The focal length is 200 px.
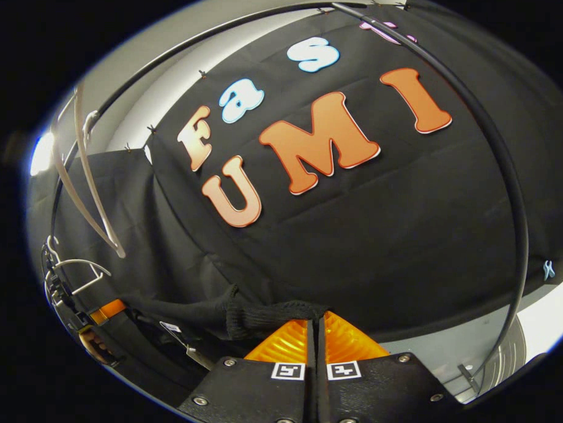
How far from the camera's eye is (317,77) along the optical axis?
24.48 inches

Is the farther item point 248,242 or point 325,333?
point 248,242

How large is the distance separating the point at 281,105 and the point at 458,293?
1352 millimetres

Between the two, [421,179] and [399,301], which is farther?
[399,301]

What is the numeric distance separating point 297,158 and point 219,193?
0.461 meters

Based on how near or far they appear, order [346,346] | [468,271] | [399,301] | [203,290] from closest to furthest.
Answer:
[346,346] → [468,271] → [399,301] → [203,290]

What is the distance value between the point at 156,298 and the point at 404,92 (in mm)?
1565

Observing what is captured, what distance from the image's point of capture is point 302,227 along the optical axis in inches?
32.31

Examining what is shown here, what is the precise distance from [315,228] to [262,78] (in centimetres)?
84.8

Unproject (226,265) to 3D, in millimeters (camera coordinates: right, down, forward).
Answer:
(-332, 355, 1083)

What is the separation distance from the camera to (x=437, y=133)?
0.489 metres

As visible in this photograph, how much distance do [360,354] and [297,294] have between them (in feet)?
3.311

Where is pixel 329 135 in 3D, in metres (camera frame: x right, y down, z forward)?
(0.167, -0.322, 0.657)

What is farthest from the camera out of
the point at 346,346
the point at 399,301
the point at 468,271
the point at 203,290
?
the point at 203,290

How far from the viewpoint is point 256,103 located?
2.534 feet

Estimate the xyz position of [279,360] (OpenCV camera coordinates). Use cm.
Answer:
(-0.5, 8.8, 7.5)

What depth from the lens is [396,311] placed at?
0.782 meters

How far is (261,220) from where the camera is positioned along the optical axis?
89.2cm

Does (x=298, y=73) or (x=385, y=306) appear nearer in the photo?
(x=298, y=73)

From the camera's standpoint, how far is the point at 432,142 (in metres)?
0.508

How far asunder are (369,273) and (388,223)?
0.282 meters

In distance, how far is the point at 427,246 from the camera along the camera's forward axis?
628 mm

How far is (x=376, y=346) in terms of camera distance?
0.242 feet
